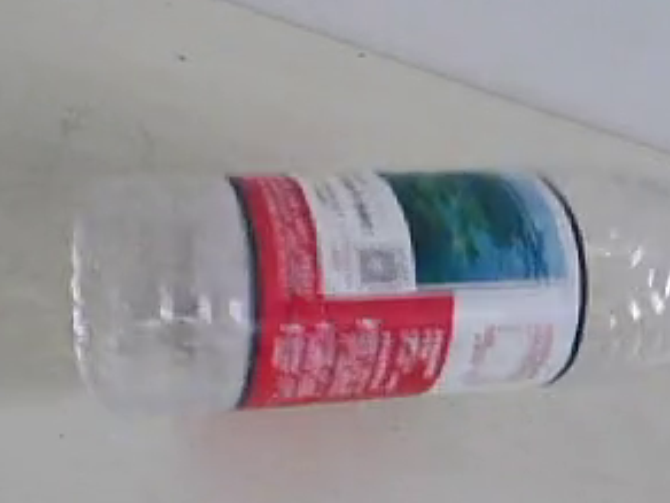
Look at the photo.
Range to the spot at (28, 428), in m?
0.291 meters.
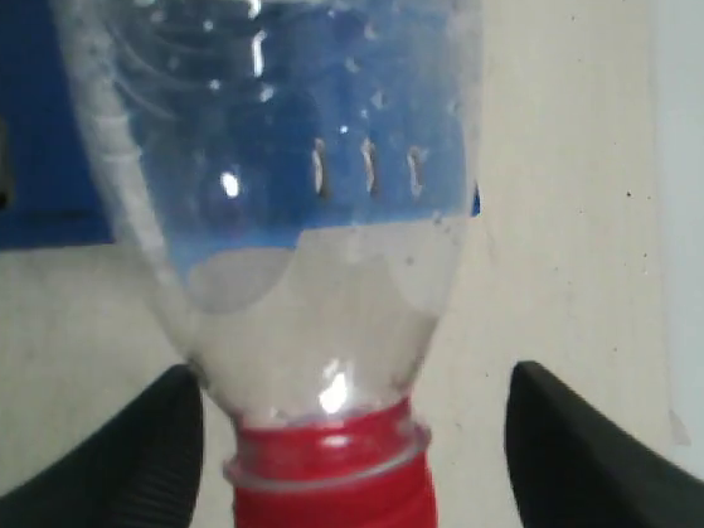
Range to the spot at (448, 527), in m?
0.222 meters.
